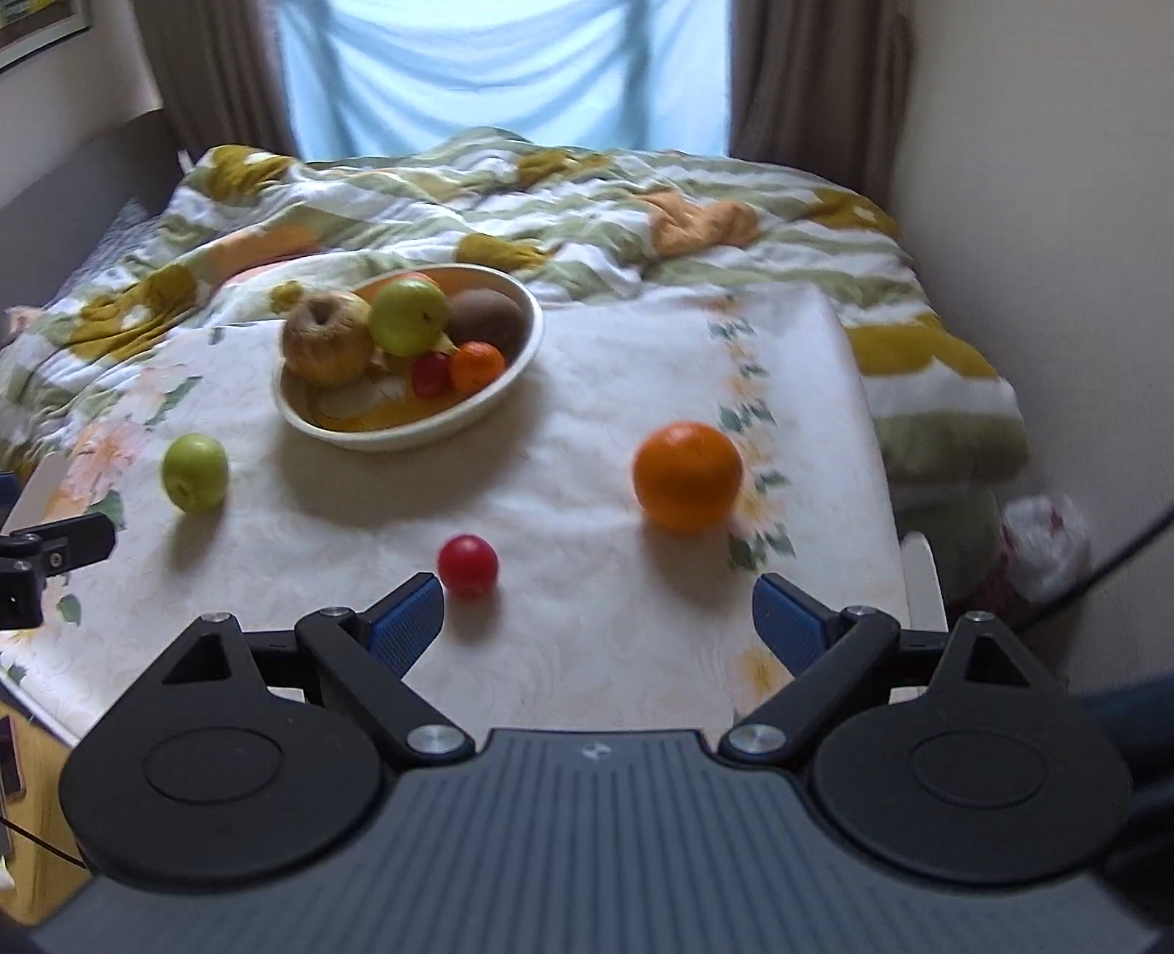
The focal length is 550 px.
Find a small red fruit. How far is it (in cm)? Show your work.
Position in the image: (467, 564)
Opposite edges: (468, 534), (468, 601)
Span in pixels = 601 - 534 = 67 px
Physical span ~ 3.2 cm
Depth = focal length * physical span / span in pixels = 550 * 3.2 / 67 = 26.3 cm
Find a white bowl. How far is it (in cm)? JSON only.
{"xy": [416, 429], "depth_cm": 29.0}
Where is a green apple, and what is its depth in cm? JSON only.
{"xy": [194, 470], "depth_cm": 27.0}
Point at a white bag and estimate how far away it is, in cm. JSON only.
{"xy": [1045, 542], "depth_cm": 52.5}
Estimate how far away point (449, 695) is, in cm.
22.5
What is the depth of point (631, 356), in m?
0.38
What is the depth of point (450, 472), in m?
0.31
